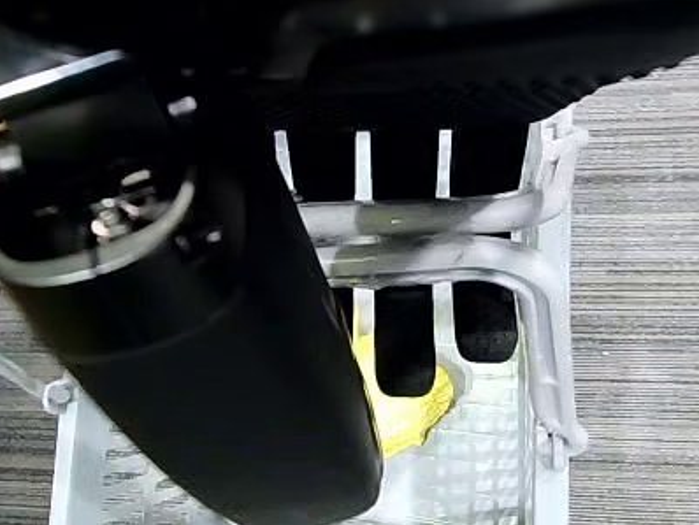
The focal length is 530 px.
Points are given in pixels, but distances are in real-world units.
how far apart pixel 345,455 and pixel 508,434
Approximately 44.4 cm.
how far apart pixel 605,206 and pixel 482,524
Approximately 42.1 cm.
how far apart pixel 308,21 and pixel 438,494
Approximately 51.4 cm.
Say which is more distant from the camera: pixel 605,206 or pixel 438,494.
Pixel 605,206.
Which has more distance from the camera: pixel 508,434 or pixel 345,455?
Pixel 508,434.
Which is nearer to us in this shot, pixel 482,524 or pixel 308,21?
Pixel 308,21.
Could you check if pixel 408,480 is closer to the camera than 40 cm? Answer yes or no.
No.
